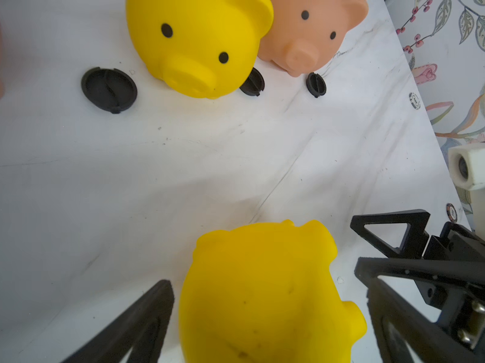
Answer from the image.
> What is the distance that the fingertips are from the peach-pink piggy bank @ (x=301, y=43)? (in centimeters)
21.4
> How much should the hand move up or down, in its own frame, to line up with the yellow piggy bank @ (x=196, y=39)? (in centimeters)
10.3 up
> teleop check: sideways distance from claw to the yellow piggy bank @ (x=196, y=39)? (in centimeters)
4.8 to the left
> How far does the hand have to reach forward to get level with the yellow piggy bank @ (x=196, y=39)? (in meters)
0.092
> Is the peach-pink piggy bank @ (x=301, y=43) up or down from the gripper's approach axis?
up
